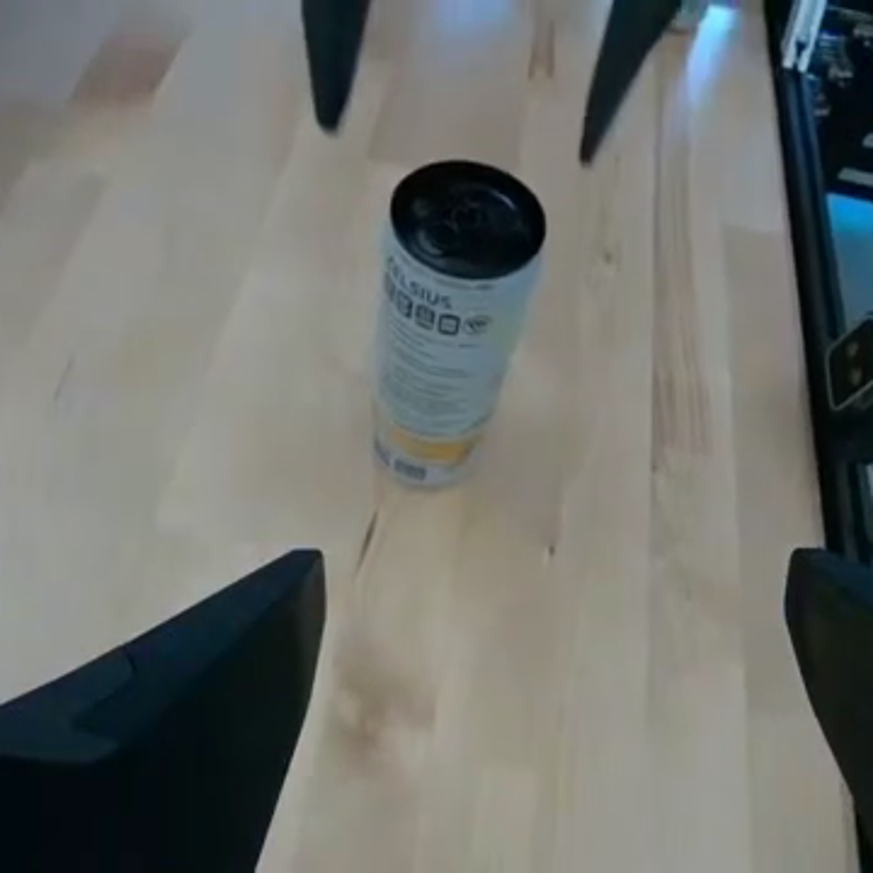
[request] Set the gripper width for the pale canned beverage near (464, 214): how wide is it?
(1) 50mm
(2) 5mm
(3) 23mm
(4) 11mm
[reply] (1) 50mm
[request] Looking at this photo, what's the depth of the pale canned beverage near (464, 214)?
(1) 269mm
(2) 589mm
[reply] (1) 269mm
